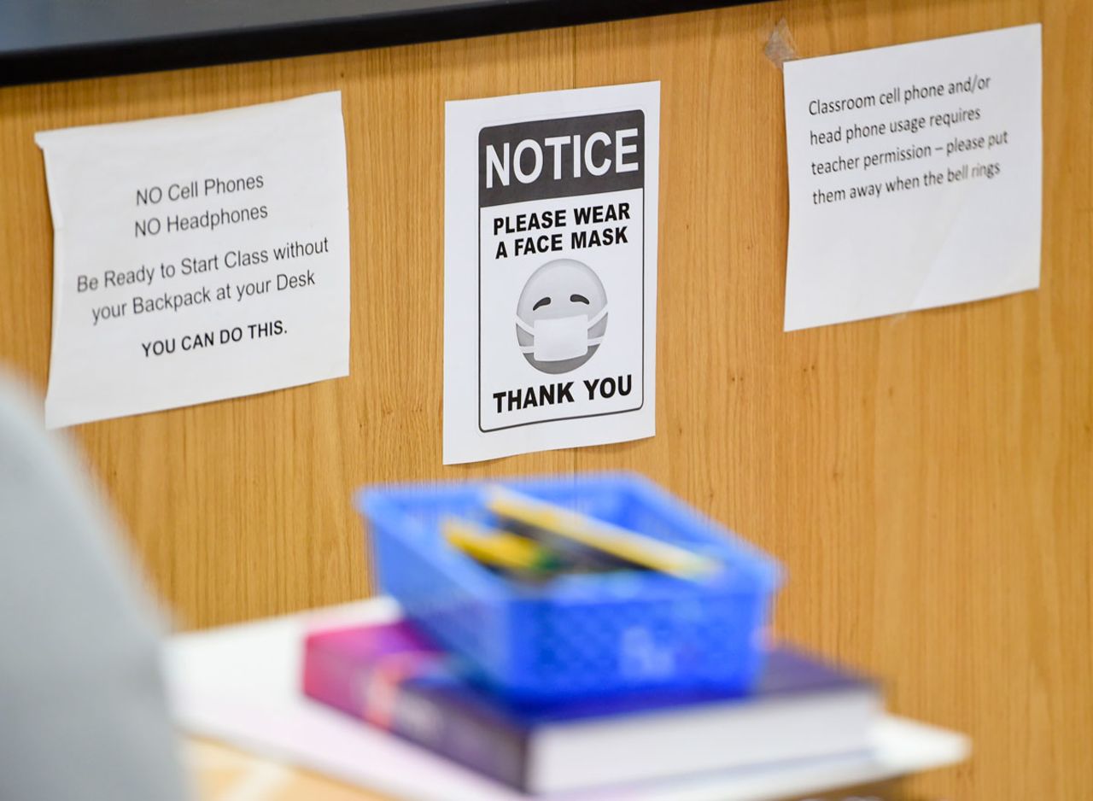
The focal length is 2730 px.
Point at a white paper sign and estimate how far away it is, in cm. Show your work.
Position in the image: (549, 270)
Opposite edges: (533, 450), (565, 93)
Size in pixels = sqrt((565 - 533)^2 + (450 - 93)^2) = 358 px
Actual size ≈ 28.7 cm
Depth = focal length * actual size / size in pixels = 2730 * 28.7 / 358 = 218.9 cm
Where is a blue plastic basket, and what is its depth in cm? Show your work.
Position in the image: (578, 605)
Opposite edges: (375, 558), (762, 628)
Size in pixels = sqrt((762 - 375)^2 + (628 - 558)^2) = 393 px
Actual size ≈ 20.9 cm
Depth = focal length * actual size / size in pixels = 2730 * 20.9 / 393 = 145.2 cm
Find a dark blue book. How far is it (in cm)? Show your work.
Position in the image: (588, 727)
Opposite edges: (304, 687), (867, 735)
Size in pixels = sqrt((867 - 304)^2 + (735 - 687)^2) = 565 px
Actual size ≈ 30.1 cm
Depth = focal length * actual size / size in pixels = 2730 * 30.1 / 565 = 145.4 cm
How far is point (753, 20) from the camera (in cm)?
223.9
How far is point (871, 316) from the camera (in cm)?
236.4
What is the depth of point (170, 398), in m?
2.012
